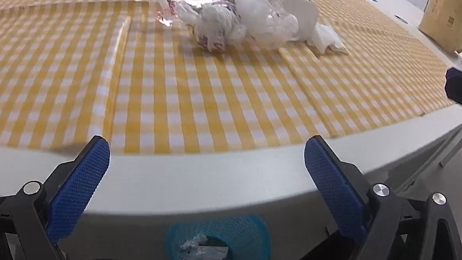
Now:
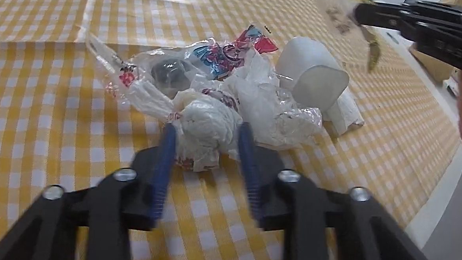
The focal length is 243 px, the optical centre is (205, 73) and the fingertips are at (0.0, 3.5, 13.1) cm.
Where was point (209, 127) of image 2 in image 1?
[214, 12]
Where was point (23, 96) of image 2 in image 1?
[101, 25]
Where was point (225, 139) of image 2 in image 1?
[226, 24]
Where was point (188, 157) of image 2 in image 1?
[204, 35]
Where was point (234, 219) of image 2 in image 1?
[234, 75]
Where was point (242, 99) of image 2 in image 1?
[239, 4]
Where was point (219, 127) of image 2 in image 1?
[221, 14]
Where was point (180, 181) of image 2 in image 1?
[200, 55]
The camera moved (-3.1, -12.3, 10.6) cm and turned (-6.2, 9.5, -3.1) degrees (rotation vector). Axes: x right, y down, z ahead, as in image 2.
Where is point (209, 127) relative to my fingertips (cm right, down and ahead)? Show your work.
Same point in image 1: (214, 12)
Lens distortion: small
Corrected for the turn = (214, 12) rotated by (6.2, -9.5, 3.1) degrees = (177, -18)
Shift in y = -18 − 127 = -145 px
Pixels from centre = -18 − 73 = -91 px
Depth = (focal length × move down − pixels from centre × move ahead) ÷ shift = (243 × (-12.3) − (-91) × 10.6) ÷ (-145) = (-2988.9 − (-964.6)) ÷ (-145) = -2024.3 ÷ (-145) = 14.0 cm
Right of the camera = (x − centre x) × depth ÷ focal length = (209 − 205) × 14.0 ÷ 243 = 0.2 cm
Down from the camera = (y − centre y) × depth ÷ focal length = (127 − 73) × 14.0 ÷ 243 = 3.1 cm
Offset = (right, down, depth) − fingertips = (0.2, 3.1, 14.0) − (0.0, 3.5, 13.1) = (0.2, -0.4, 0.9) cm
Between the fingers? maybe
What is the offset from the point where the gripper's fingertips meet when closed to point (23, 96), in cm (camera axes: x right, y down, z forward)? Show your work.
Same point in image 1: (101, 25)
Lens distortion: too large to triangulate
Depth by eye ≈ 15.6 cm
Right of the camera ≈ -14.9 cm
Down from the camera ≈ 1.9 cm
Offset = (right, down, depth) − fingertips = (-14.9, 1.9, 15.6) − (0.0, 3.5, 13.1) = (-14.9, -1.6, 2.5) cm
Between the fingers? no
